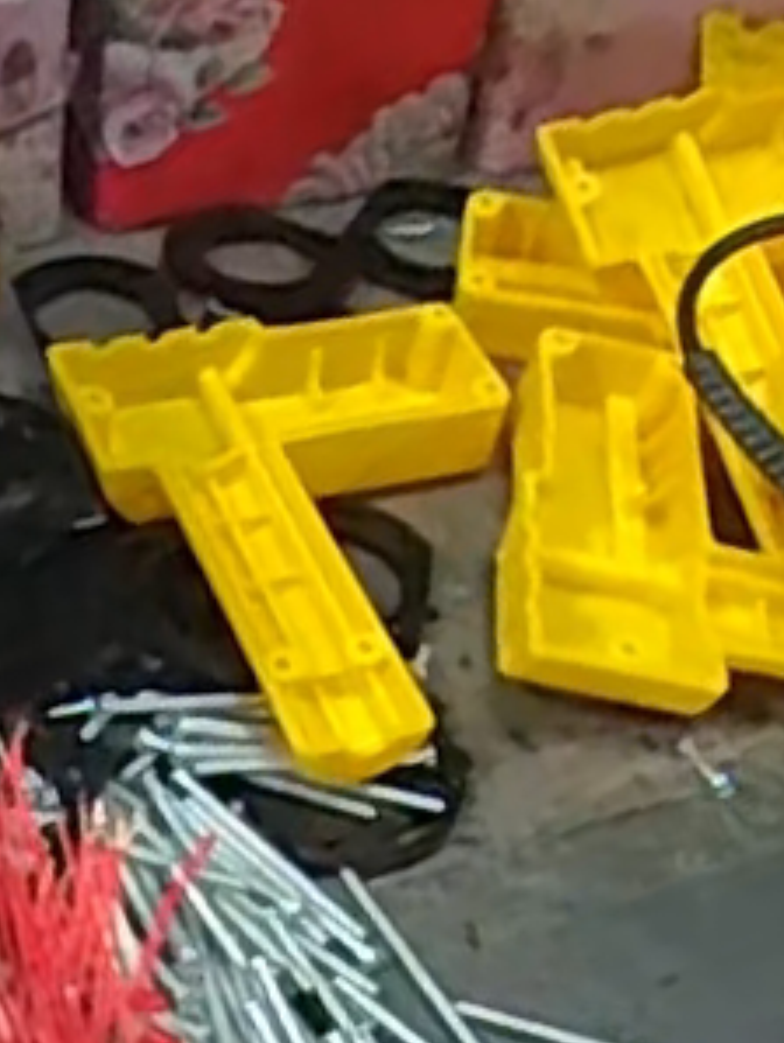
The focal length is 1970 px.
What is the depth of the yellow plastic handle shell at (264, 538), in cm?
49.7
